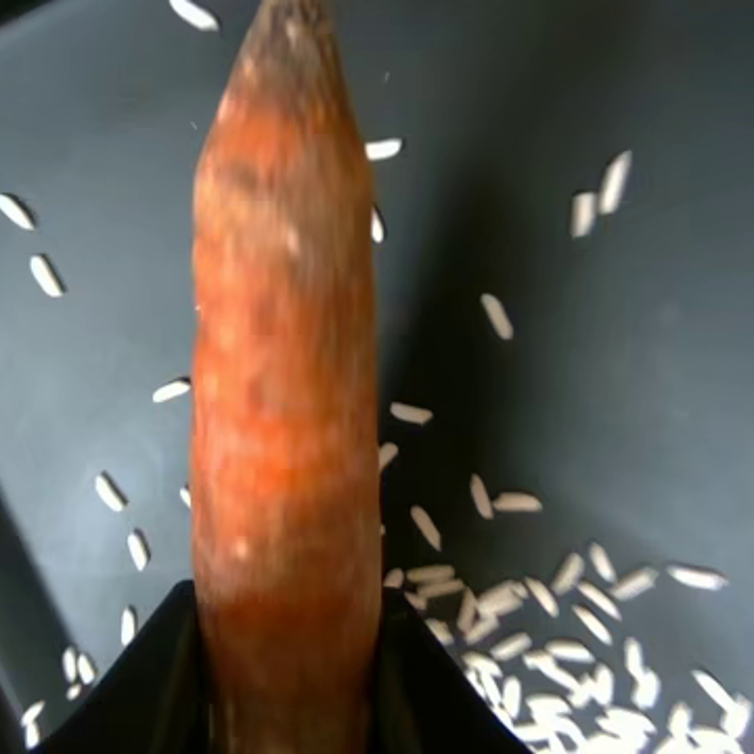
(1) Which is closer to the manipulator's fingertips, the carrot near [283, 478] or the black tray near [713, 405]?
Solution: The carrot
